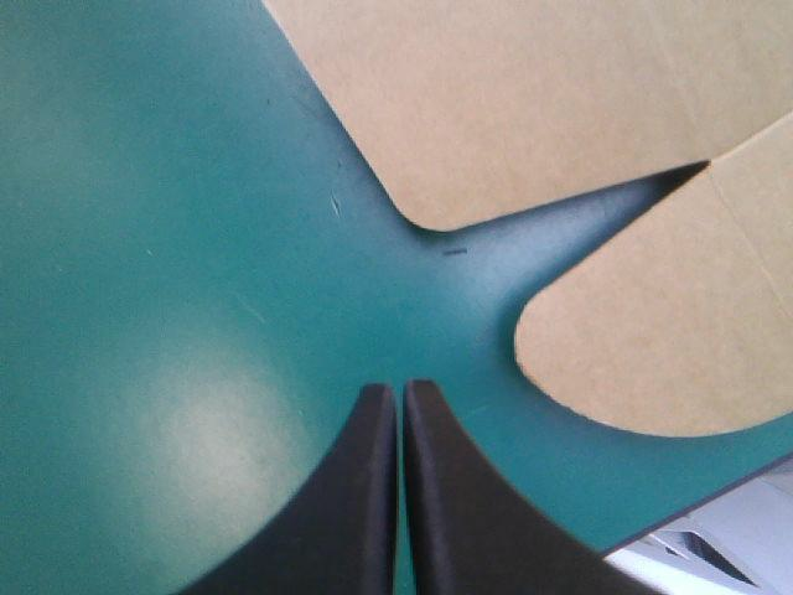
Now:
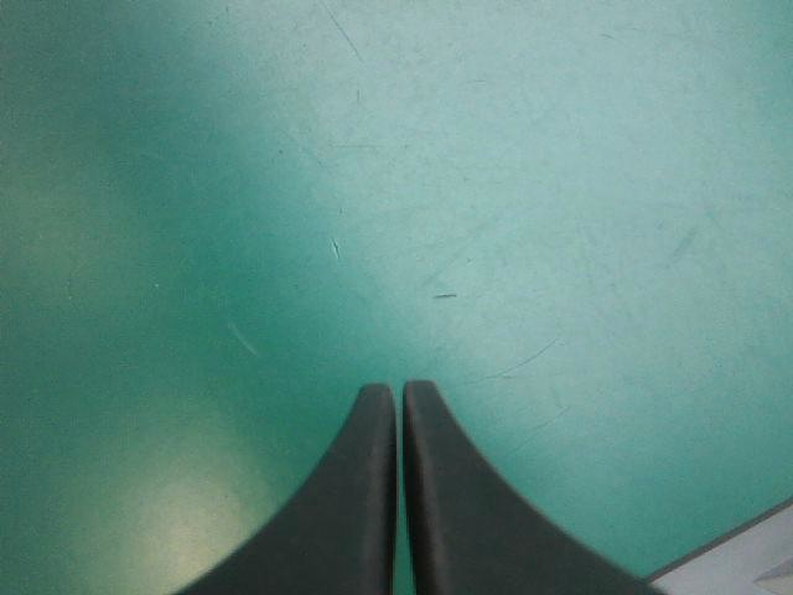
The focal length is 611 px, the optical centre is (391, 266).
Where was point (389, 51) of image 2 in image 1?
out of view
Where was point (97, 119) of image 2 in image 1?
[67, 72]
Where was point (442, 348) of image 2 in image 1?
[449, 306]
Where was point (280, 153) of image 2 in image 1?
[269, 103]
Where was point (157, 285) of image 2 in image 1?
[153, 252]
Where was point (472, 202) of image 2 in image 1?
[477, 151]
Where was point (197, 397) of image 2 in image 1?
[206, 363]
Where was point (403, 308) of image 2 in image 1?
[407, 266]
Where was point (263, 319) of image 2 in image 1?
[265, 283]
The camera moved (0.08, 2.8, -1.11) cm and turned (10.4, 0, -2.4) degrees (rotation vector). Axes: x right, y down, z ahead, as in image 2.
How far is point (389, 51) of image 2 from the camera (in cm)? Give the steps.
Match in image 1: out of view, so can't triangulate
Depth by eye ≈ 28.2 cm
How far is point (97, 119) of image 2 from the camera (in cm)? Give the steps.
Match in image 1: (67, 72)
Lens distortion: small
Corrected for the turn = (67, 72) rotated by (-10.4, 0, 2.4) degrees = (86, 176)
Disparity in y = 176 - 119 = 57 px
Pixels from centre = 176 - 266 = -90 px
Depth = (focal length · move down - pixels from centre · move ahead) / disparity = (611 · 2.8 - (-90) · (-1.11)) / 57 = (1710.8 - 99.9) / 57 = 1610.9 / 57 = 28.3 cm
